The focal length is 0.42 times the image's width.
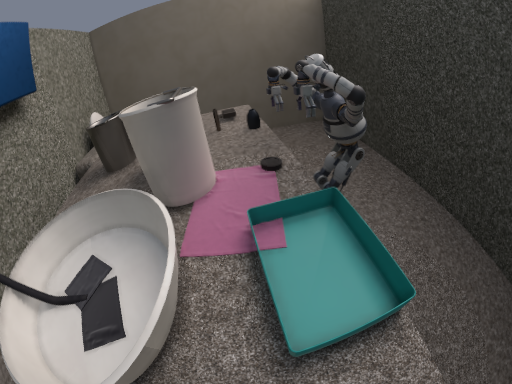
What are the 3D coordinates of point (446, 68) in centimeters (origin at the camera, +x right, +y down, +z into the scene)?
(172.6, -111.9, 114.8)

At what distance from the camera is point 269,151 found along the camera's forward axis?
1.234 meters

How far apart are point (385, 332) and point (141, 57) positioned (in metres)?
3.796

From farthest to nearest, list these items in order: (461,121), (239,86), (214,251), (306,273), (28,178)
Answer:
(239,86)
(461,121)
(28,178)
(214,251)
(306,273)

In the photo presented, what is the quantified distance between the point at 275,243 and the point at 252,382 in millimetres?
436

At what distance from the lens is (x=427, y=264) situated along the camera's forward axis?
123.7 centimetres

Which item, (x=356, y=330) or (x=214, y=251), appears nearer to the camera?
(x=356, y=330)

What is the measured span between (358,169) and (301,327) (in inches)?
90.33

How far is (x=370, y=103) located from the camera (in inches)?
96.93

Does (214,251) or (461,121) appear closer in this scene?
(214,251)

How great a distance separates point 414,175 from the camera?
2023 mm

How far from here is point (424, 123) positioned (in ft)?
5.490

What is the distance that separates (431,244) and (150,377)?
2046mm

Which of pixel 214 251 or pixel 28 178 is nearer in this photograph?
pixel 214 251

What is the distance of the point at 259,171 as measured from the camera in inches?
41.91

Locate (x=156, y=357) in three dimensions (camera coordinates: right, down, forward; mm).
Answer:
(-269, 447, 411)

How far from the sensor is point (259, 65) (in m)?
2.997

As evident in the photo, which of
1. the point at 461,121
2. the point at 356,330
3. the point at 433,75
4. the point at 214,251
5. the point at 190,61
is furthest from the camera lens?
the point at 190,61

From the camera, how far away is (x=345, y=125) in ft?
3.891

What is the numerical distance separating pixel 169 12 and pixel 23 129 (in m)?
2.516

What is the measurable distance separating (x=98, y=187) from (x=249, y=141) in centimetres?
111.3

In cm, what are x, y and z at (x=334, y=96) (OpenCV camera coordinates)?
(47.3, -57.6, 114.2)

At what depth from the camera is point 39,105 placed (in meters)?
1.198
